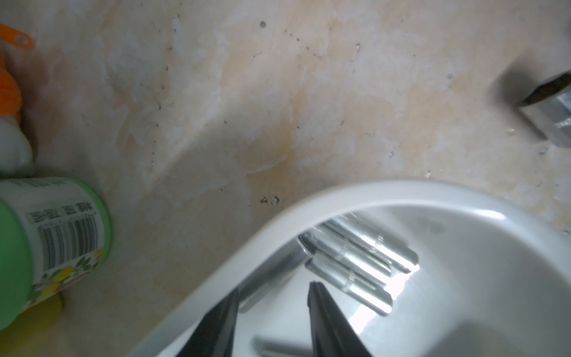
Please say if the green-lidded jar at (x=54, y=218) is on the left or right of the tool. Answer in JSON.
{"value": "left"}
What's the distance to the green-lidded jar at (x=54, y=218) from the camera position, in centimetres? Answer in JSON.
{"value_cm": 10.0}
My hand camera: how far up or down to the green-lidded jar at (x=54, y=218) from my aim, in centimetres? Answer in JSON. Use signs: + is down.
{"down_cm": -2.6}
